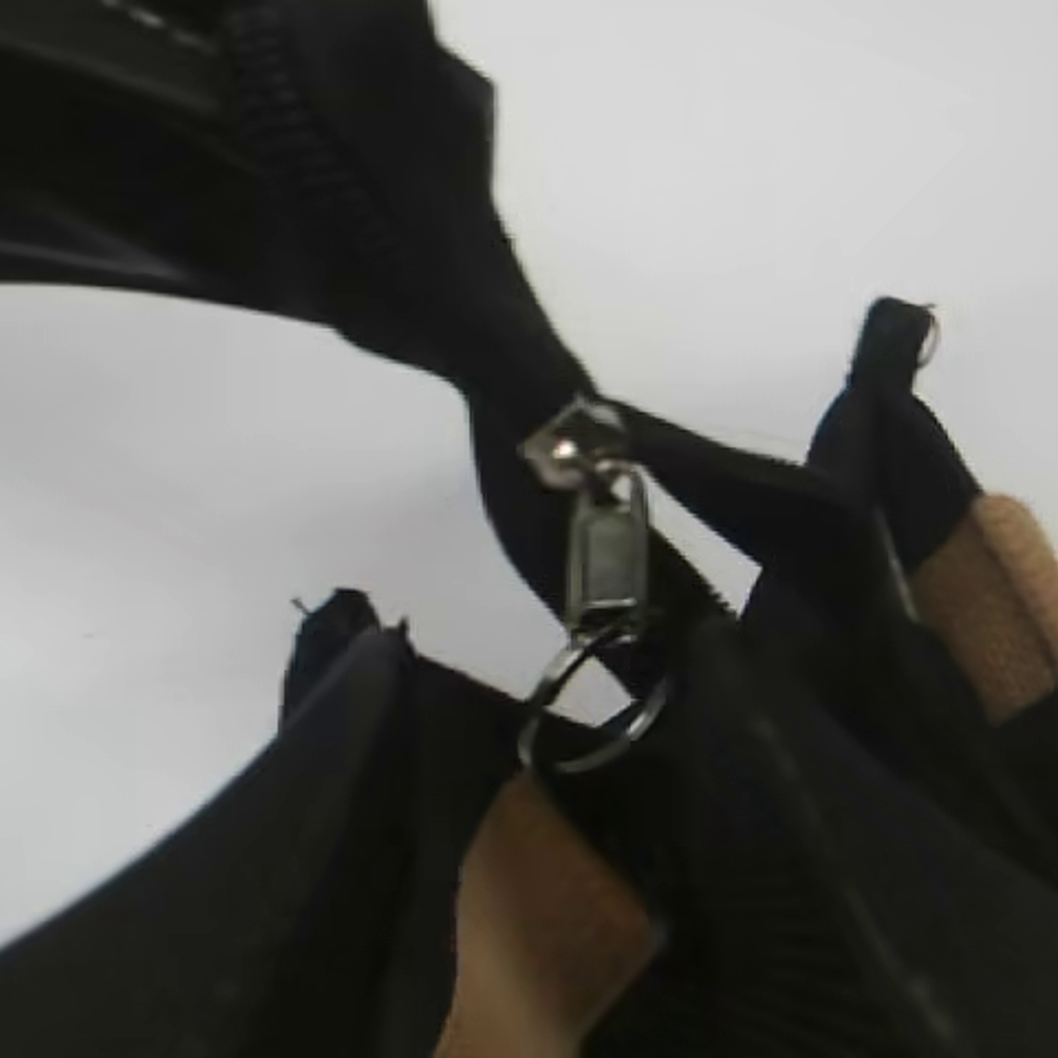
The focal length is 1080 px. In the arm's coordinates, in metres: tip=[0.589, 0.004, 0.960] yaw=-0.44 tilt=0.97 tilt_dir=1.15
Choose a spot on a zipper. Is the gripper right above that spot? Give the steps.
Zipper: at (329, 155)
Spot straight below the gripper: (554, 734)
Gap right in the image ≈ -0.019 m
Gap up in the image ≈ 0.033 m
Image right, in the arm's axes = (cos(yaw), sin(yaw)) = (cos(-0.44), sin(-0.44)) = (0.905, -0.426)
Image up, in the arm's axes = (-sin(yaw), cos(yaw)) = (0.426, 0.905)
Move = gap right × image right + gap up × image up = -0.019 × (0.905, -0.426) + 0.033 × (0.426, 0.905) = (-0.003, 0.038) m
Goal = tip + move = (0.589, 0.004) + (-0.003, 0.038) = (0.586, 0.042) m
Distance to move = √((-0.003)² + 0.038²) = 0.038 m
Lined up (within 0.02 m)? 0.038 ≥ 0.02, so no
